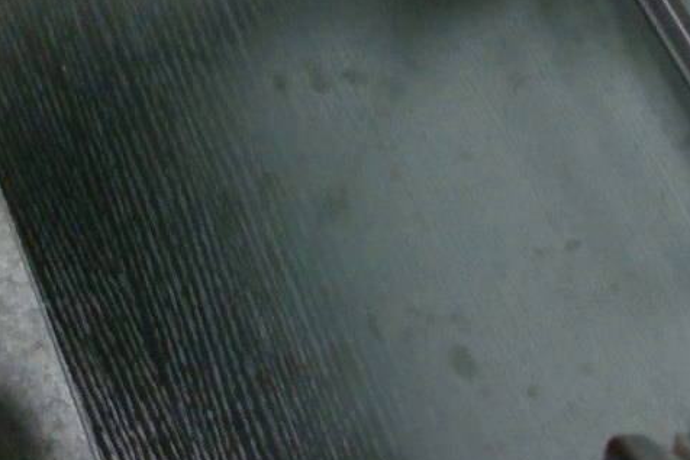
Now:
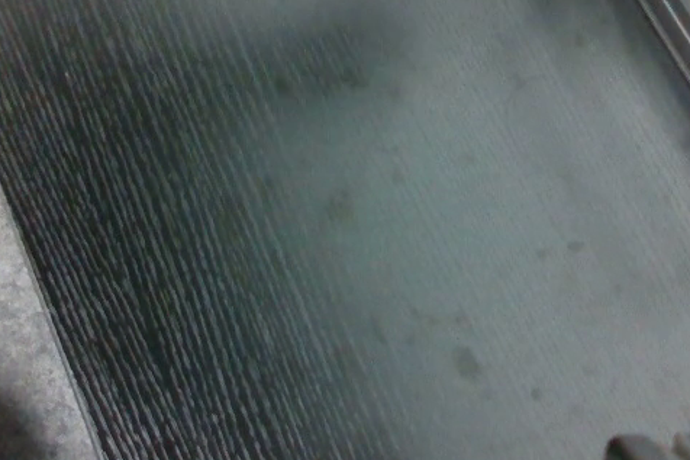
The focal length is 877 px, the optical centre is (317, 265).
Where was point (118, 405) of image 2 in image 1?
[113, 401]
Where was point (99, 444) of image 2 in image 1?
[94, 440]
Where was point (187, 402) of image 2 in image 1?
[183, 398]
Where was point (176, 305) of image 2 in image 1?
[172, 301]
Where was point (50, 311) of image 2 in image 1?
[45, 306]
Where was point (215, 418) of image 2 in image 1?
[210, 414]
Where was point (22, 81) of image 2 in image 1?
[19, 75]
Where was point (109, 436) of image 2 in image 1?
[104, 431]
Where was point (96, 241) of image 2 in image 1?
[92, 236]
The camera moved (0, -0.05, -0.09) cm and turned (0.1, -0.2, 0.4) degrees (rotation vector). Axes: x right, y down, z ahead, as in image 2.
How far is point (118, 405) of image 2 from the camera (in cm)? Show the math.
Same point in image 1: (113, 401)
Lens distortion: small
With the camera's turn undone = (113, 401) rotated by (-0.1, 0.2, -0.4) degrees = (117, 404)
Parallax in x = 117 - 118 = -1 px, too small to triangulate
Depth ≈ 32.7 cm
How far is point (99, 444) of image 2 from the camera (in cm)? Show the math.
Same point in image 1: (94, 440)
Lens distortion: small
With the camera's turn undone = (94, 440) rotated by (-0.1, 0.2, -0.4) degrees = (98, 443)
Parallax in x = 98 - 99 = -1 px, too small to triangulate
Depth ≈ 32.1 cm
